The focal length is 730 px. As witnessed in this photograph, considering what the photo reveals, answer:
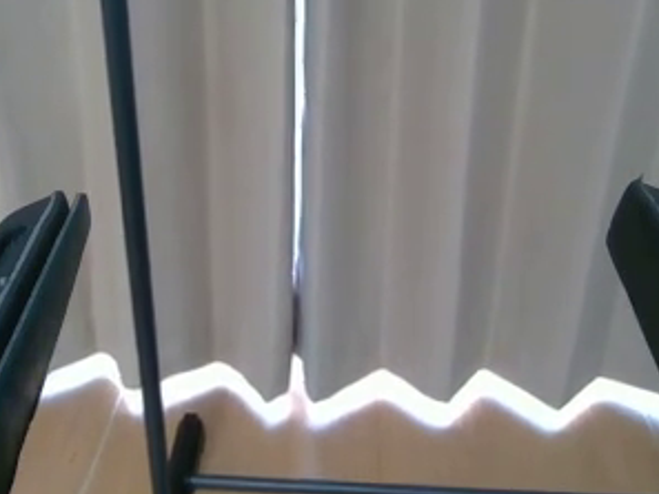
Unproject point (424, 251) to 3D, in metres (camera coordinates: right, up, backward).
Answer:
(0.125, -0.005, -0.988)

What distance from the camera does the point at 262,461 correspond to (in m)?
1.020

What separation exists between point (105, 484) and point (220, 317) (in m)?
0.284

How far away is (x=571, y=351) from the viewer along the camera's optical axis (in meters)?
1.037

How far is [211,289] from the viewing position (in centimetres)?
106.7

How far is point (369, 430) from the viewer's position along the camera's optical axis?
3.537ft

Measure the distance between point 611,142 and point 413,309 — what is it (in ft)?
1.120

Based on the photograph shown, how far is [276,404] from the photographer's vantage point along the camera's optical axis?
1103mm

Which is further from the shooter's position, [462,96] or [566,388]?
[566,388]

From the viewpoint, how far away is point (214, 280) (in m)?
1.057

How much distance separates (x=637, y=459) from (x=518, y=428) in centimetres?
16.5

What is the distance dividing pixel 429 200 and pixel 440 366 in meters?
0.267

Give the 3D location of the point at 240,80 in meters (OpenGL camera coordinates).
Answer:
(-0.113, 0.208, -0.898)

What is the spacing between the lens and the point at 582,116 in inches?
34.80

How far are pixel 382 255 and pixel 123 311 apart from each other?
15.11 inches

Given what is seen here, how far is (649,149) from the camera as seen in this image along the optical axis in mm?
910

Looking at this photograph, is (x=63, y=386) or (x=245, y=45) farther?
(x=63, y=386)

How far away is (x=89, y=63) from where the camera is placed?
873mm

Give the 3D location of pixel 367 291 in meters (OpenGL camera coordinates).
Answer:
(0.050, -0.061, -1.036)

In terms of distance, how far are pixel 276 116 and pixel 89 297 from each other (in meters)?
0.425

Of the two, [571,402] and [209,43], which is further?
[571,402]
